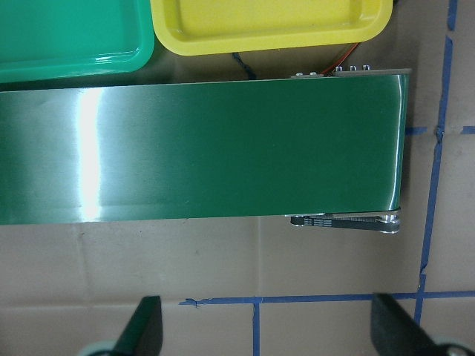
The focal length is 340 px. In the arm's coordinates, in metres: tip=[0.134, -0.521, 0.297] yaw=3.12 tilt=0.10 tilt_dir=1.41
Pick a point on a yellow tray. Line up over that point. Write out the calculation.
Yellow tray: at (191, 27)
Where the gripper would land: (253, 191)
Error right in the image ~ -0.070 m
Error up in the image ~ 0.185 m
Image right, in the arm's axes = (cos(yaw), sin(yaw)) = (cos(3.12), sin(3.12)) = (-1.000, 0.022)
Image up, in the arm's axes = (-sin(yaw), cos(yaw)) = (-0.022, -1.000)
Move = error right * image right + error up * image up = -0.070 * (-1.000, 0.022) + 0.185 * (-0.022, -1.000) = (0.066, -0.187) m
Goal = tip + move = (0.134, -0.521) + (0.066, -0.187) = (0.200, -0.708) m
Distance to move = sqrt(0.066**2 + (-0.187)**2) = 0.198 m
Lined up before the move (within 0.02 m)? 0.198 >= 0.02, so no
